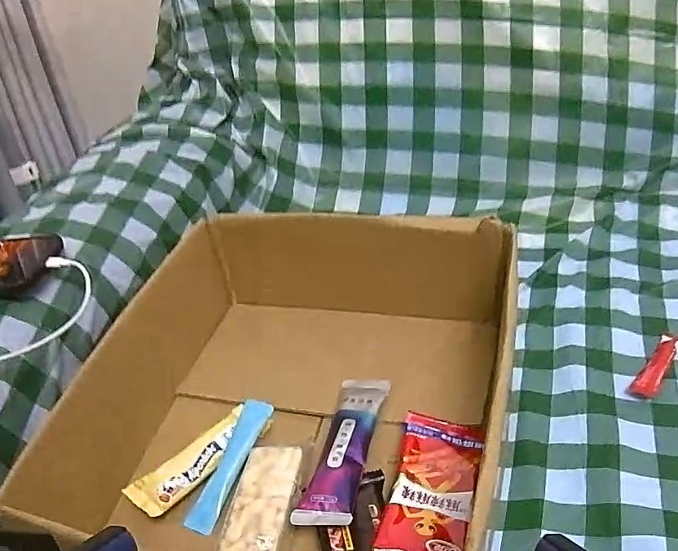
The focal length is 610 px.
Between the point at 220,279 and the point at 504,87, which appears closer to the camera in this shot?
the point at 220,279

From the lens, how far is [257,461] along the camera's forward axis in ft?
1.327

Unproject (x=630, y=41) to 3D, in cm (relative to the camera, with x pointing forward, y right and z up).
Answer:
(64.5, 34.6, 29.8)

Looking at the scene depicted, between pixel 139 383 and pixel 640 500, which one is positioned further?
pixel 139 383

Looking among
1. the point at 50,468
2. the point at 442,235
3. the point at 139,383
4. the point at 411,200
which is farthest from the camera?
the point at 411,200

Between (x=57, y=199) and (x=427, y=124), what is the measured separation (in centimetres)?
45.0

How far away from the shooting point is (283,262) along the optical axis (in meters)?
0.570

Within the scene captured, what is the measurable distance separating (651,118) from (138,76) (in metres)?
0.872

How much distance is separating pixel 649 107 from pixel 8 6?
1.054m

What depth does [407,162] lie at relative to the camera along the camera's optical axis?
78.3cm

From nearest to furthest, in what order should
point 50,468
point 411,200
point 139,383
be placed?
point 50,468 < point 139,383 < point 411,200

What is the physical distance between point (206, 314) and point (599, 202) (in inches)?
18.75

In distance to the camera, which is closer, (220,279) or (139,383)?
(139,383)

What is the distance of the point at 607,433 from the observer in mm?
438

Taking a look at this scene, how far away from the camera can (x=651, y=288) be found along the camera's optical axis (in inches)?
22.83

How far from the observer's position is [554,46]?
26.64 inches

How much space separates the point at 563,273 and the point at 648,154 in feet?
0.708

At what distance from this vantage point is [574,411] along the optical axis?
46.8 cm

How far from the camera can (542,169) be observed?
728 mm

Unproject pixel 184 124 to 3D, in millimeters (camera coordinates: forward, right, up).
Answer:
(742, -192, 196)

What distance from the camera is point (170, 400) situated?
501 mm

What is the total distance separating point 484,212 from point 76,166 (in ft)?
1.583

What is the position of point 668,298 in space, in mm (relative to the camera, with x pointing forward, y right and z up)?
(564, 337, -11)
